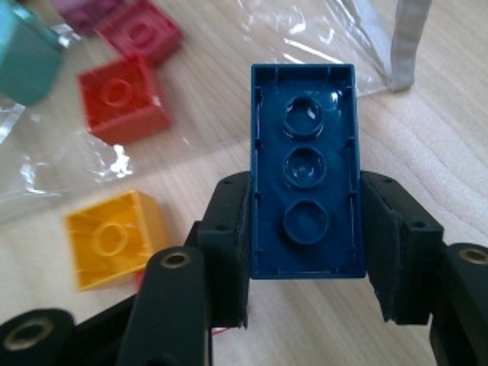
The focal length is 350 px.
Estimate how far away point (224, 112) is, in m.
0.169
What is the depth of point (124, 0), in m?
0.182
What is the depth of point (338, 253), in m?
0.097
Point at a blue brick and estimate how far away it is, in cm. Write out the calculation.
Position in the image: (306, 206)
Endpoints: (308, 66), (308, 277)
Size in pixels = 277 − 66 = 211 px
Physical size ≈ 6.5 cm
Distance from the camera = focal length × physical size ÷ size in pixels = 350 × 6.5 ÷ 211 = 10.8 cm
